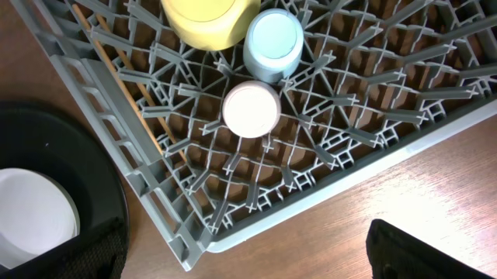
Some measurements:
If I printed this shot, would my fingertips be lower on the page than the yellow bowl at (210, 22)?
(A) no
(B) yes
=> B
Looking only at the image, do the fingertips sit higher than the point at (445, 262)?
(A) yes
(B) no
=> A
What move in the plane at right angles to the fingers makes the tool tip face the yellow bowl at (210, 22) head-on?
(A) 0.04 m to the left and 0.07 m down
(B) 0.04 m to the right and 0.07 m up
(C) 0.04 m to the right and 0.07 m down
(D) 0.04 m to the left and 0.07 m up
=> D
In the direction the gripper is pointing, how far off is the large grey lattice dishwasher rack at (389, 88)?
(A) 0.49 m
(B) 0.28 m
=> B
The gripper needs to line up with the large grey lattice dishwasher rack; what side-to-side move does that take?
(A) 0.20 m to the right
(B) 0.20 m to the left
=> A
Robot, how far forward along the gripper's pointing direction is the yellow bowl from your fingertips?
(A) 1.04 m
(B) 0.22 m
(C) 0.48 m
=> B
